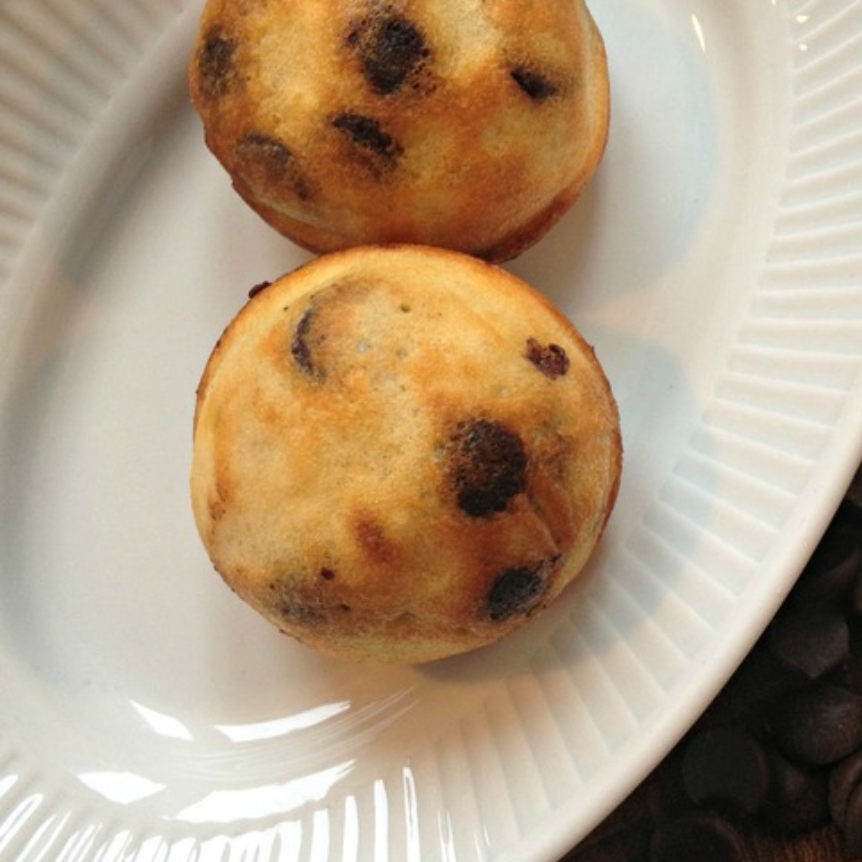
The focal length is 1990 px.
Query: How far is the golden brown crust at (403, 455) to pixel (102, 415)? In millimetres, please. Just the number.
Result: 59
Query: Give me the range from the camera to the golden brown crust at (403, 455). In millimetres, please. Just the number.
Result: 225
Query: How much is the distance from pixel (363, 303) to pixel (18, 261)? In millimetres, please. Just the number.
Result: 61
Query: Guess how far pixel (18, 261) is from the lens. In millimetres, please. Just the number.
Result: 265
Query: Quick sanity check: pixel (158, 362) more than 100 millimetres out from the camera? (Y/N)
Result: Y.
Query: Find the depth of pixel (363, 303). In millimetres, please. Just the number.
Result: 229
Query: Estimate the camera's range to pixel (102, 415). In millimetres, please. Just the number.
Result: 265
